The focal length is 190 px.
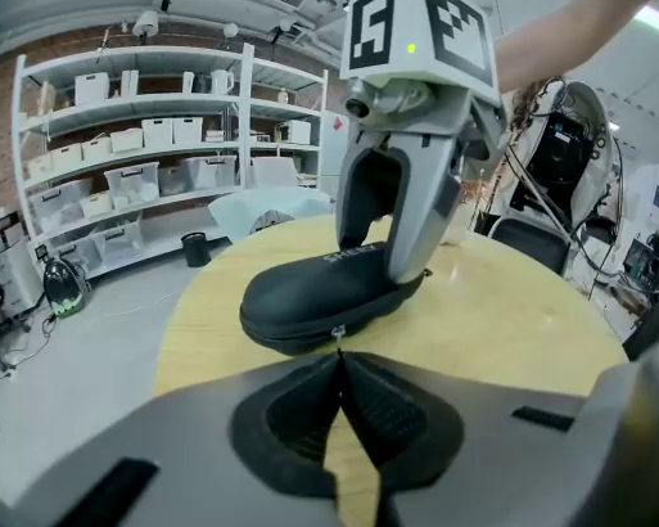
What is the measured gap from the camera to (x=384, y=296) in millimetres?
129

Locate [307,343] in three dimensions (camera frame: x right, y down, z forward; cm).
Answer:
(-1.3, 4.9, 11.2)

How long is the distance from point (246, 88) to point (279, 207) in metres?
1.49

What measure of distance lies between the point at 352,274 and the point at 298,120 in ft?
9.01

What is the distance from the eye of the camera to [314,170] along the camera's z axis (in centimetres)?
233.4

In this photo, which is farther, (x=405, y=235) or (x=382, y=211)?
(x=382, y=211)

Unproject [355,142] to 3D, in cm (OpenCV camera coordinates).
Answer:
(2.2, -10.8, 15.4)

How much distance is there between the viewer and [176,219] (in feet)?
6.09

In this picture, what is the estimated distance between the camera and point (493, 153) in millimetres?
89

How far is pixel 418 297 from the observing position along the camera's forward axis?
0.19 m

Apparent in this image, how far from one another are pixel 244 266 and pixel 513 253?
1.611 feet

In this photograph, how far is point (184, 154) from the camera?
1522mm

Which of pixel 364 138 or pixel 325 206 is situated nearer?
pixel 364 138

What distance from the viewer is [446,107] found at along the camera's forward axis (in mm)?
75

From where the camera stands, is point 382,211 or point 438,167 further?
point 382,211

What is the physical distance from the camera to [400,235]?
0.11 m

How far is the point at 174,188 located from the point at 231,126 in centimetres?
100.2

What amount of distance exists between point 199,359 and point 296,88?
9.710 ft

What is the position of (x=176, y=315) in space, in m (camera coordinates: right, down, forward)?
(-0.143, 0.050, 0.153)

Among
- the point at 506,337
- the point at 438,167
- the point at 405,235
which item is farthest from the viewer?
the point at 506,337

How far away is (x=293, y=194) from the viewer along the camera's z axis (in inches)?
39.62

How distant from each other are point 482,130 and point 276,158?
2029mm

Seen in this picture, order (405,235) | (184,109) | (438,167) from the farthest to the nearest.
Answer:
1. (184,109)
2. (405,235)
3. (438,167)
